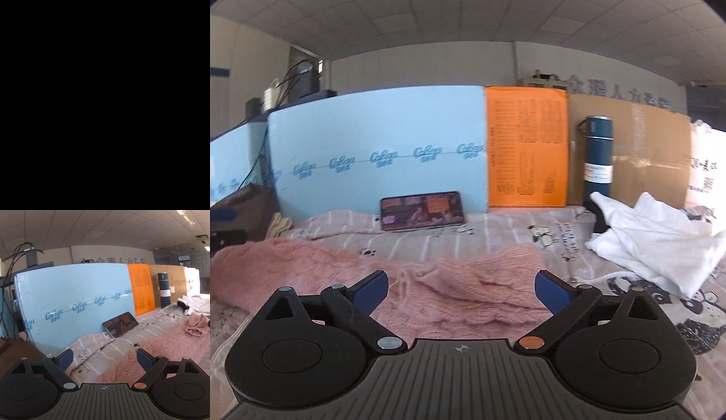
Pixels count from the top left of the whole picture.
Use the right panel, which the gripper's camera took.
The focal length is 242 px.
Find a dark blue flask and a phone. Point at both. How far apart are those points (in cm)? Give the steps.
Dark blue flask: pixel (597, 158), depth ≈ 43.6 cm
Phone: pixel (421, 210), depth ≈ 45.5 cm
Gap in the image plane ≈ 37.6 cm
Depth gap = 45.5 - 43.6 = 1.9 cm
Total distance = sqrt(gap in the image plane^2 + depth gap^2) = sqrt(37.6^2 + 1.9^2) = 37.6 cm
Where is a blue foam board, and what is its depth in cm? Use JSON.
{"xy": [378, 155], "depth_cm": 43.3}
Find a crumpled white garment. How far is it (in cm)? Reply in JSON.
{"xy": [655, 236], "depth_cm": 26.9}
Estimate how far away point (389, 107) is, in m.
0.411
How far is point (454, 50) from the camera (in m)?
3.347
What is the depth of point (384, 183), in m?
0.451
